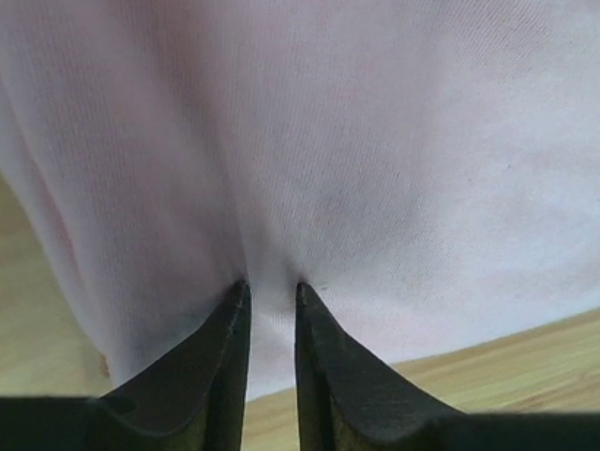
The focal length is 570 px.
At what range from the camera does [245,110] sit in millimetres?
114

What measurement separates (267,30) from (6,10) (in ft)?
0.144

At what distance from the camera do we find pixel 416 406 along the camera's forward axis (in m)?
0.077

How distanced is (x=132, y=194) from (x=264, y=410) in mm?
111

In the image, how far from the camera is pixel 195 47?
0.103 metres

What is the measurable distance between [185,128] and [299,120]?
0.024 m

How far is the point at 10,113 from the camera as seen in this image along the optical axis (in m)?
0.100

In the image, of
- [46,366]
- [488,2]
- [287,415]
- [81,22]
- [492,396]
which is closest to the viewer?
[81,22]

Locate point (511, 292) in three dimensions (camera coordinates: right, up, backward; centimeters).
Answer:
(6.6, -2.1, -18.2)

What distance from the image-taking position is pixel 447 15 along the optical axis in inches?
4.50

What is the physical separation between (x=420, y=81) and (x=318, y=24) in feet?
0.093

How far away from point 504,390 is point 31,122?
0.222 m

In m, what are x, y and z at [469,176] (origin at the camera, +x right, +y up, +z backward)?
(0.042, 0.012, -0.143)

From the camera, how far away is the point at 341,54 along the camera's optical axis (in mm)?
113

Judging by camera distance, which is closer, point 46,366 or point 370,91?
point 370,91

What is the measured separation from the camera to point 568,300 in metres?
0.199

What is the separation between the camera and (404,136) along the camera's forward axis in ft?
0.427

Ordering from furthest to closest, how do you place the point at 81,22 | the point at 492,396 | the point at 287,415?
the point at 492,396
the point at 287,415
the point at 81,22

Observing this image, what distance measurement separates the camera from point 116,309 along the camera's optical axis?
0.135 m

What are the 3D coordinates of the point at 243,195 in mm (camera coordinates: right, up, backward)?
(-13, 7, -128)

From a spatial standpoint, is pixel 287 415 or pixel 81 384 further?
pixel 287 415

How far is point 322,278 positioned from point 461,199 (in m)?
0.041

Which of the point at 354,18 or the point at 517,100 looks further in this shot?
the point at 517,100
